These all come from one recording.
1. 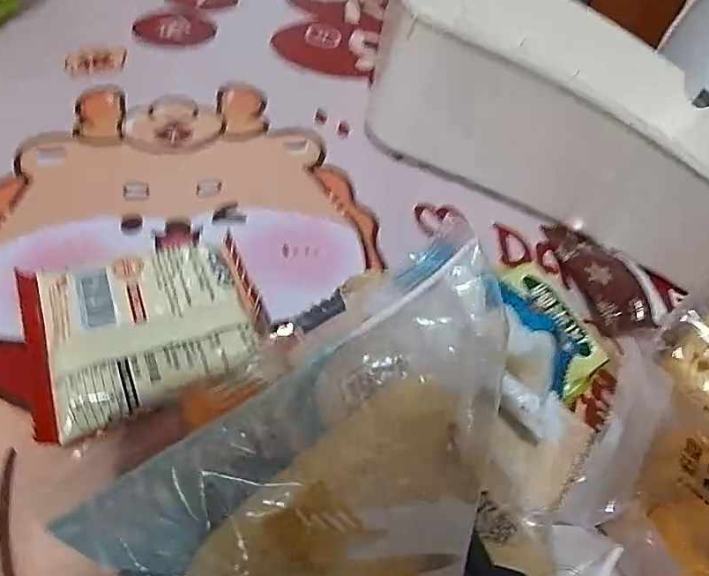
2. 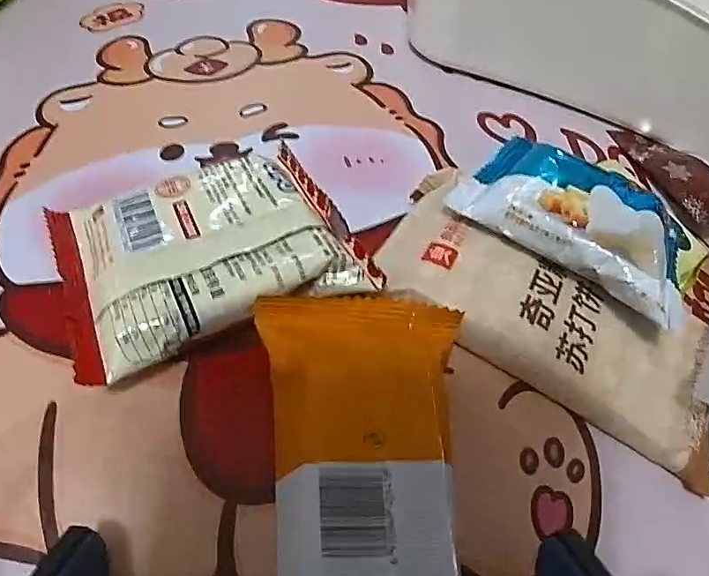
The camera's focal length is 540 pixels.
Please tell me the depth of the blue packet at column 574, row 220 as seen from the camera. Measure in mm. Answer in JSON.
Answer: {"result_mm": 148}
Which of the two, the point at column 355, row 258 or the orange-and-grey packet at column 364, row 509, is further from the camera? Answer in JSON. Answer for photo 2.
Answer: {"result": "point at column 355, row 258"}
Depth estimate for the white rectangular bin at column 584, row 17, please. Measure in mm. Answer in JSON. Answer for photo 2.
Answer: {"result_mm": 216}
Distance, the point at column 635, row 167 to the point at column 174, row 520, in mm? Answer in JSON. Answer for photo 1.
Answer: {"result_mm": 272}
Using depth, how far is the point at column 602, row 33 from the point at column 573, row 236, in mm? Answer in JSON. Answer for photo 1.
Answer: {"result_mm": 251}
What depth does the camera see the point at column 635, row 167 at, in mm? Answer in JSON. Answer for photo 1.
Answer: {"result_mm": 259}
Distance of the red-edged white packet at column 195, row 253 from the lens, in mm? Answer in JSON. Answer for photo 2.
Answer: {"result_mm": 137}
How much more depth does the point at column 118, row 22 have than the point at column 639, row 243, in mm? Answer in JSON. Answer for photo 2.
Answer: {"result_mm": 105}
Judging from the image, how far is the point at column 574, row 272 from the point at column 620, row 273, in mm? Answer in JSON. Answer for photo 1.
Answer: {"result_mm": 27}
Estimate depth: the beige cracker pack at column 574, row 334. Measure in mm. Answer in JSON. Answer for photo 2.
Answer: {"result_mm": 149}
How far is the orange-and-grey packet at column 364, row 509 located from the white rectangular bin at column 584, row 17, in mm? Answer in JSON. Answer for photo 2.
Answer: {"result_mm": 233}
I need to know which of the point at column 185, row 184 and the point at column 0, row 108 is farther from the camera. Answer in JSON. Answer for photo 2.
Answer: {"result": "point at column 0, row 108"}
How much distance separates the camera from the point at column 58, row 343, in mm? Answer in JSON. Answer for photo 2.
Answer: {"result_mm": 131}
